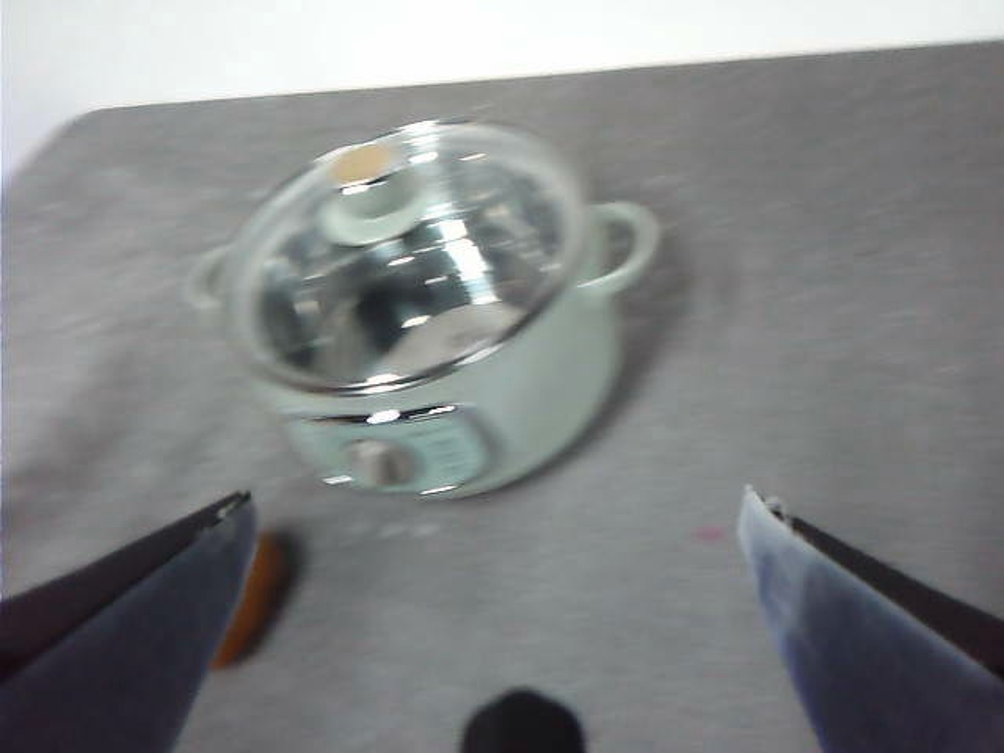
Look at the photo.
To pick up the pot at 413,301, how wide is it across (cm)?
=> 22.3 cm
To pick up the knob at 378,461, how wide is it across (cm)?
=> 3.7 cm
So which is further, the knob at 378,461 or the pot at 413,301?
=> the pot
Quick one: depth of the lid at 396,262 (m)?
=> 0.519 m
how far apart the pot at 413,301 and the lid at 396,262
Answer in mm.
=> 36 mm
